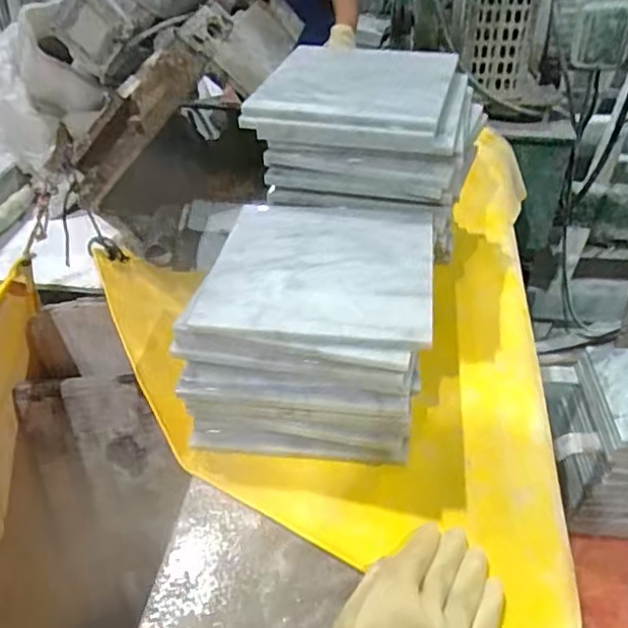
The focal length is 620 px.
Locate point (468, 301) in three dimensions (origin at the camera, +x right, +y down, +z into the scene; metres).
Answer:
(0.182, -0.014, 0.726)

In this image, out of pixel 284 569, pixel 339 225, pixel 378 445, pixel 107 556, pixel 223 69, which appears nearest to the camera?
pixel 284 569

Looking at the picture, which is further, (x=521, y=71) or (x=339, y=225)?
(x=521, y=71)

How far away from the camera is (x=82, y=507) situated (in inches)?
39.52

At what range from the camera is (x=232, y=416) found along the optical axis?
0.551 m

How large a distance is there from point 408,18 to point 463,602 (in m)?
1.082

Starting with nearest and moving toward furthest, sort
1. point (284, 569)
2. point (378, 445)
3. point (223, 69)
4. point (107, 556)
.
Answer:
point (284, 569)
point (378, 445)
point (223, 69)
point (107, 556)

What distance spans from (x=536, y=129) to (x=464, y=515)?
2.942 feet

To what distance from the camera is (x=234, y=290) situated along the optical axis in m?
0.544

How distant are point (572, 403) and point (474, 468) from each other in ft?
2.125

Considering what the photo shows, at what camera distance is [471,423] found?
0.591 meters

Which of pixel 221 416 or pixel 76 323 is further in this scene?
pixel 76 323

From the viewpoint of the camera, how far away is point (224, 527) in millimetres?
504

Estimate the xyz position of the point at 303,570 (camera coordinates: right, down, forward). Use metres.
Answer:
(-0.008, 0.200, 0.480)

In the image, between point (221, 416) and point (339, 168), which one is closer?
point (221, 416)

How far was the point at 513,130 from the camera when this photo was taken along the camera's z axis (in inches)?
46.33

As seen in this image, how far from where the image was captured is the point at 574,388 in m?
1.104

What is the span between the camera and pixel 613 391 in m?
0.975

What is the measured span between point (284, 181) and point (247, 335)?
0.237 m

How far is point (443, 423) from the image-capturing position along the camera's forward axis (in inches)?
23.26

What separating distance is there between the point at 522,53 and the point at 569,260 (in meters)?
0.856

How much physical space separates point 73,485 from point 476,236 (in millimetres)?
727

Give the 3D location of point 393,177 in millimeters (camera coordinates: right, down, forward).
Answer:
(82, -142, 636)
